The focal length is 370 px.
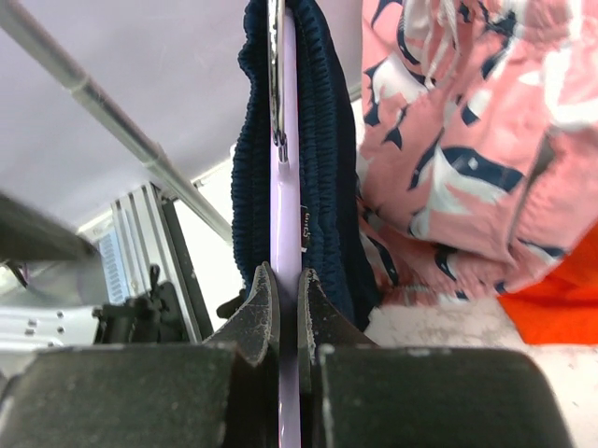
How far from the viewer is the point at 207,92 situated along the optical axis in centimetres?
59.7

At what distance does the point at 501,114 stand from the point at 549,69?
2.5cm

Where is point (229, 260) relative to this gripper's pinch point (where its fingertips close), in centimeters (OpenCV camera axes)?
(-10.8, 3.8, 44.3)

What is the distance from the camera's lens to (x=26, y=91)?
1.563 feet

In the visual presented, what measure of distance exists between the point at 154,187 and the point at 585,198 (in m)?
0.69

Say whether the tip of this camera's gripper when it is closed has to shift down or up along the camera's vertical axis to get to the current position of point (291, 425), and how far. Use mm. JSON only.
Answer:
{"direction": "down", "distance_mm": 46}

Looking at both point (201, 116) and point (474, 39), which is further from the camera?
point (201, 116)

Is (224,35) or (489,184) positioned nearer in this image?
(489,184)

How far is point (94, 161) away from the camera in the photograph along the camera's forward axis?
611 millimetres

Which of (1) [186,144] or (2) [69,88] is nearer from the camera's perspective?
(2) [69,88]

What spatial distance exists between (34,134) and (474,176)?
596 mm

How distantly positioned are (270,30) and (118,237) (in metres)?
0.61

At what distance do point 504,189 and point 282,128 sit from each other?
0.11 m

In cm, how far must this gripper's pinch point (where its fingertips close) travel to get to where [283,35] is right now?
10.8

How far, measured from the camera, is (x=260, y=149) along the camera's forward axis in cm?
17.5

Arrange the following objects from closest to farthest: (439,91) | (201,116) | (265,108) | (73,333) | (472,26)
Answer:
(265,108) → (472,26) → (439,91) → (73,333) → (201,116)

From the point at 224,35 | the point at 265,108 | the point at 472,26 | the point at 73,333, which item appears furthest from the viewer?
the point at 224,35

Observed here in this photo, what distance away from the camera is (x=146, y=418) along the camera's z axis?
3.1 centimetres

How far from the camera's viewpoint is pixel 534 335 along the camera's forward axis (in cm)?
43.2

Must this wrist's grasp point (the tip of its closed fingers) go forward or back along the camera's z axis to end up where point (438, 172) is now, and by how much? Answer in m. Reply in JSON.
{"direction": "forward", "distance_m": 0.066}

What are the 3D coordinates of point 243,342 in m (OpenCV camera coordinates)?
(-0.011, 0.025, 0.077)

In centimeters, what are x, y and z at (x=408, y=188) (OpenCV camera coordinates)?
(11.4, -3.7, 37.4)

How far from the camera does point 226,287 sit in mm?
573

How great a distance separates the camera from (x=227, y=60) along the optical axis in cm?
56.5

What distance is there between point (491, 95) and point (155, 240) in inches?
23.24

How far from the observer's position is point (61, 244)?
0.489ft

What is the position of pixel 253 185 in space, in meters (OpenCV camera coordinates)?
(-0.021, -0.019, 0.174)
